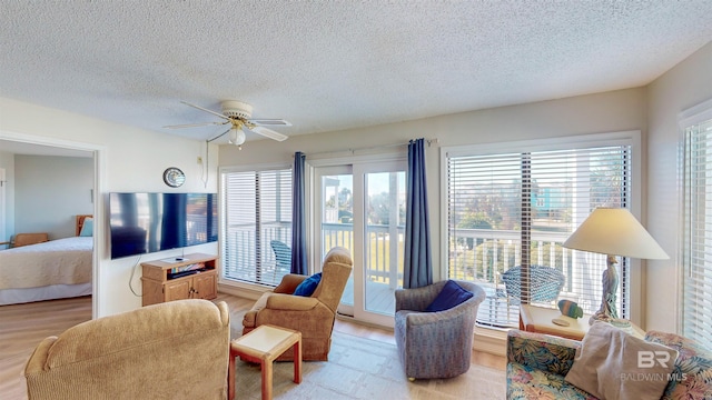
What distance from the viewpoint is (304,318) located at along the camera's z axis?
2.47 metres

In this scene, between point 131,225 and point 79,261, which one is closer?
point 131,225

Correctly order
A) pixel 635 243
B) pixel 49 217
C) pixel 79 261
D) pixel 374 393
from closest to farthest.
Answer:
pixel 635 243 → pixel 374 393 → pixel 79 261 → pixel 49 217

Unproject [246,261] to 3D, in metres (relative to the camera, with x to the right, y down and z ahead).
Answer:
(-1.75, 0.98, 4.30)

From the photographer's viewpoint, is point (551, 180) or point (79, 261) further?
point (79, 261)

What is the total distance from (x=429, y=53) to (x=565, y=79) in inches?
46.7

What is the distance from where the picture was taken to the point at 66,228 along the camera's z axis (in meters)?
5.61

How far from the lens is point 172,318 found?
1252 mm

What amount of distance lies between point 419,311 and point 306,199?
1.95 metres

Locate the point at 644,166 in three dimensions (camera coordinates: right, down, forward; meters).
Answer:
(2.34, -0.28, 2.19)

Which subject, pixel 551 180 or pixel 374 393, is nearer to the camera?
pixel 374 393

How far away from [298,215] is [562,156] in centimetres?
292

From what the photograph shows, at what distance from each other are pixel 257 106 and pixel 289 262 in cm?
221

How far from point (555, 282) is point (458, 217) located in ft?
3.34

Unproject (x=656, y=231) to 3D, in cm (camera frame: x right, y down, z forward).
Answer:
(231, 24, 207)

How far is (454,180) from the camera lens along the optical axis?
289 cm

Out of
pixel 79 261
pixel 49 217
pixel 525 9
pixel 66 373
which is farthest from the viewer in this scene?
pixel 49 217

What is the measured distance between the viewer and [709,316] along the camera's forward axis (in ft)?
5.26

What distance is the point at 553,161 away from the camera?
2.47 meters

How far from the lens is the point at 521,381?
156 centimetres

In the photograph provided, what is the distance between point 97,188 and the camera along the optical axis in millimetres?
3090

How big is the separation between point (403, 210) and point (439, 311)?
47.2 inches

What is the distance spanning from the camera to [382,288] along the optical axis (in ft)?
11.1
